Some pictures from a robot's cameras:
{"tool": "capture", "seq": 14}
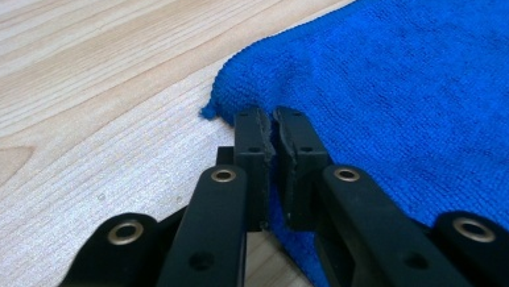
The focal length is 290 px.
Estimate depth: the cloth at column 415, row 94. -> About 11.7 cm.
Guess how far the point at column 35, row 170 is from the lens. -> About 10.4 cm.
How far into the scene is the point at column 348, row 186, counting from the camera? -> About 7.0 cm.
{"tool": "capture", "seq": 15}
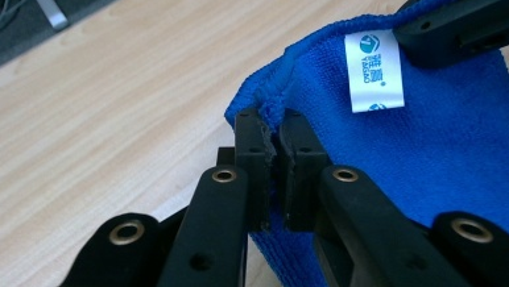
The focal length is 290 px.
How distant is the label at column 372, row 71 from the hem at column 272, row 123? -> About 4.6 cm.
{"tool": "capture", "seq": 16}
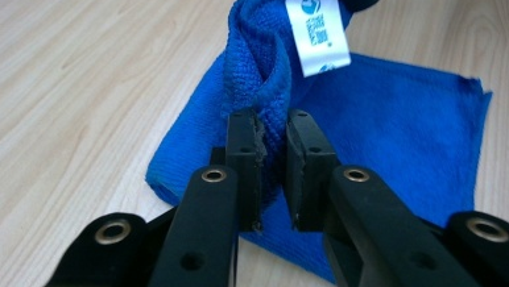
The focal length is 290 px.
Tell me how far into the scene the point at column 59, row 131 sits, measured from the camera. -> About 20.2 cm.
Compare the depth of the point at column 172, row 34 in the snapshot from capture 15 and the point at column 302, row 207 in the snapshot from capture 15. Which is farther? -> The point at column 172, row 34 in the snapshot from capture 15.
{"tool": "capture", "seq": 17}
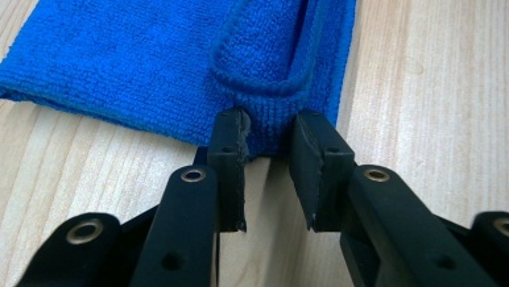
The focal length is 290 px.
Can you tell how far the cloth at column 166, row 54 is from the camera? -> About 11.9 cm.
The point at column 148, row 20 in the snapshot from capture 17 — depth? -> About 12.9 cm.
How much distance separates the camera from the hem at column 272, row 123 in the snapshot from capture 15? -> About 9.6 cm.
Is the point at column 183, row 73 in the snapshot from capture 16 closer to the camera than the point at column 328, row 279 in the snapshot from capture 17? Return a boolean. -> False
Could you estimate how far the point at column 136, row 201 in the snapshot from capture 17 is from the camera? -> About 11.3 cm.
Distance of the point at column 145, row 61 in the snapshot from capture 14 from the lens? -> About 12.9 cm.
